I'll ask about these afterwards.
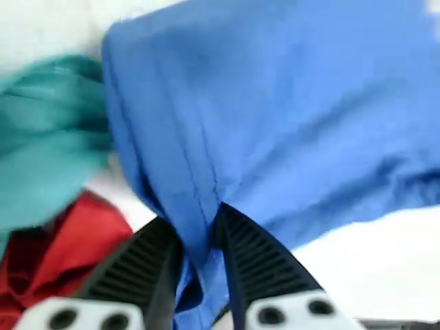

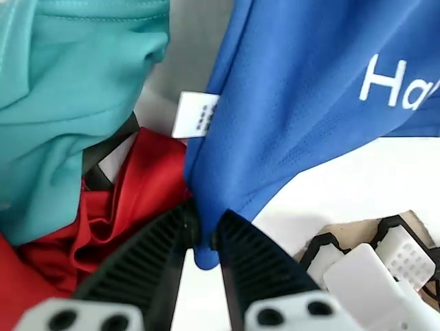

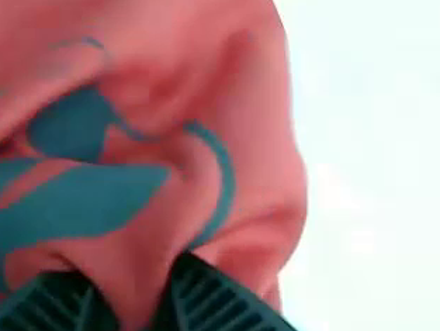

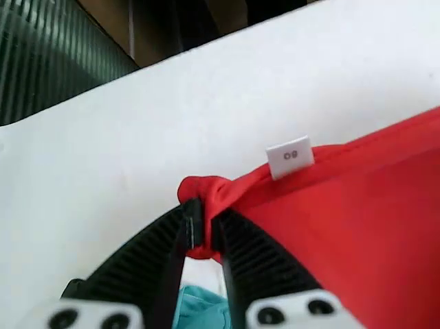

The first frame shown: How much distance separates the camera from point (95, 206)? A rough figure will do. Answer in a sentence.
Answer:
The z-distance from the camera to point (95, 206) is 17 cm.
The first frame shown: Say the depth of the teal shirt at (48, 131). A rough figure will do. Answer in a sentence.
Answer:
The range from the camera to the teal shirt at (48, 131) is 14 cm.
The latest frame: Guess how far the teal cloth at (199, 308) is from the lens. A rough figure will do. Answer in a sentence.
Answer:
By my estimate, the teal cloth at (199, 308) is 29 cm from the camera.
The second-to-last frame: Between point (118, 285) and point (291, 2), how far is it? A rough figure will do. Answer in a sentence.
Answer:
The segment joining point (291, 2) and point (118, 285) has a length of 14 cm.
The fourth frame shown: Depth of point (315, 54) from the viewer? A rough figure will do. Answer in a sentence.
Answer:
Point (315, 54) is at a depth of 33 cm.
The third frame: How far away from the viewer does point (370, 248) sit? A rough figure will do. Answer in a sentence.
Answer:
The estimated depth of point (370, 248) from the camera is 25 cm.
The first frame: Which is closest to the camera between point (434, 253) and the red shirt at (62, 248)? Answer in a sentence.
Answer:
Of the two, point (434, 253) and the red shirt at (62, 248), the one nearest the camera is the red shirt at (62, 248).
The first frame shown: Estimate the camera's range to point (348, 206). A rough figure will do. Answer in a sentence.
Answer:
By my estimate, point (348, 206) is 19 cm from the camera.
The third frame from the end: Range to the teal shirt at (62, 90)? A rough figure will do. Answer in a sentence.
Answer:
The distance from the camera to the teal shirt at (62, 90) is 14 cm.
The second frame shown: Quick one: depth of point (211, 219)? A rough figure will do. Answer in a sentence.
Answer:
The camera's distance to point (211, 219) comes out to 13 cm.
